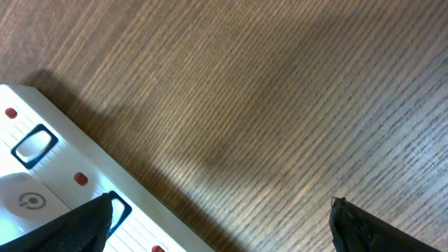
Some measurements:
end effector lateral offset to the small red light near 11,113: Left 11.4 cm.
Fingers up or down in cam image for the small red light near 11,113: Up.
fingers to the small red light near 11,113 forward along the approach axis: 4.0 cm.
